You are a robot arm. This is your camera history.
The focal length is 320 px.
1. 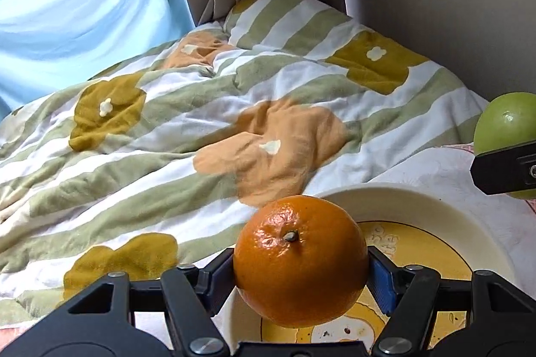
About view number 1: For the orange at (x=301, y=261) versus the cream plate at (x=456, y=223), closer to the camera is the orange.
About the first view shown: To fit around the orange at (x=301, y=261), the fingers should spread 5.5cm.
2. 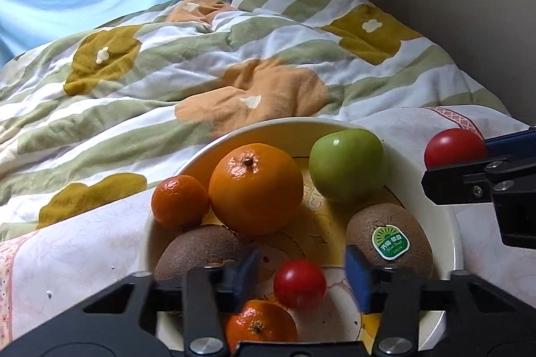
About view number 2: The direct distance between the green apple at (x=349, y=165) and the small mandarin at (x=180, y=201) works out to 10.8cm.
